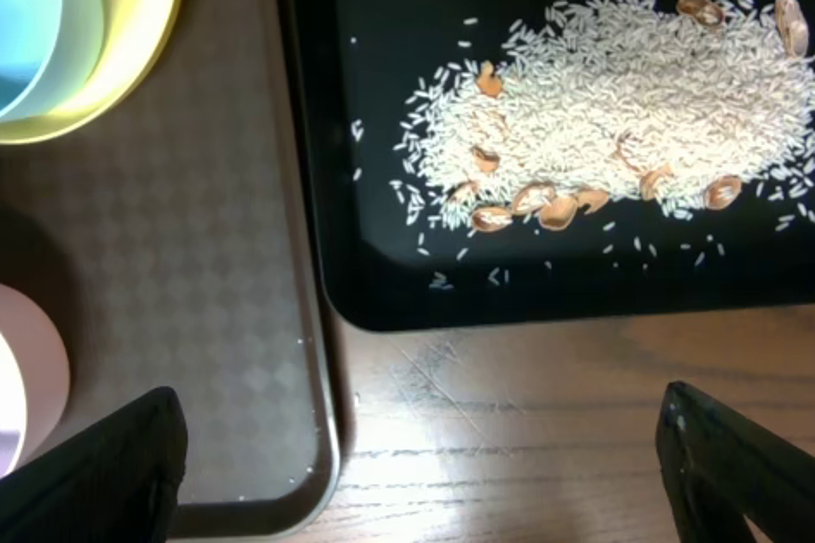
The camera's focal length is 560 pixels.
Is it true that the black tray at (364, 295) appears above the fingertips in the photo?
yes
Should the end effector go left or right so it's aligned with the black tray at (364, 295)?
left
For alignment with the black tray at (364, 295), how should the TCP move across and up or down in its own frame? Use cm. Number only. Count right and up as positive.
[-2, -7]
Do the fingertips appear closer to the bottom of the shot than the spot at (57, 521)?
no
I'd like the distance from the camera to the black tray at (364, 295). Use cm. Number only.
28
